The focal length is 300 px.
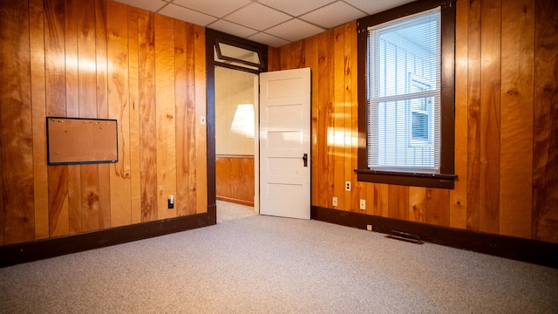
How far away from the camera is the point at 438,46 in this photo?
126 inches

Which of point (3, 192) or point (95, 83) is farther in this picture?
point (95, 83)

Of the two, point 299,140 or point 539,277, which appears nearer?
point 539,277

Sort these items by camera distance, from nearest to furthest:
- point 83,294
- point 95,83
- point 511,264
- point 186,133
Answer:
point 83,294 < point 511,264 < point 95,83 < point 186,133

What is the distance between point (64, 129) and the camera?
300cm

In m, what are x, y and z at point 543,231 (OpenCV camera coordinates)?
(2.33, 0.66, 2.62)

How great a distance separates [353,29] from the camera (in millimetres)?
3926

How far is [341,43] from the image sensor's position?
4.07 meters

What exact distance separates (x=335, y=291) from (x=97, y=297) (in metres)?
1.68

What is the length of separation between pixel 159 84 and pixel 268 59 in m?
1.88

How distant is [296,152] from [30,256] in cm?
325

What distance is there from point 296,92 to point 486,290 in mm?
3275

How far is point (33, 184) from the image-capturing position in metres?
2.83

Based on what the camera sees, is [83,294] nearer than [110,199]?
Yes

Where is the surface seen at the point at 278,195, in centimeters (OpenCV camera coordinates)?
(-1, 61, 465)

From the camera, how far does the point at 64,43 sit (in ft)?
9.81

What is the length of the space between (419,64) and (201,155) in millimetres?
2934

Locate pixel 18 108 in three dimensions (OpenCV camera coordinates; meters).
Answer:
(-2.41, -0.45, 2.75)

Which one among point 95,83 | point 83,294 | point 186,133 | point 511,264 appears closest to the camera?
point 83,294

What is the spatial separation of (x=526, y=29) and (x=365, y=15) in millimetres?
1678

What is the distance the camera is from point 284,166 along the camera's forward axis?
4586 mm

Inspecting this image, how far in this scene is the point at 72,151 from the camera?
10.0 feet

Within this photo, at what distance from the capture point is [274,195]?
4.69m
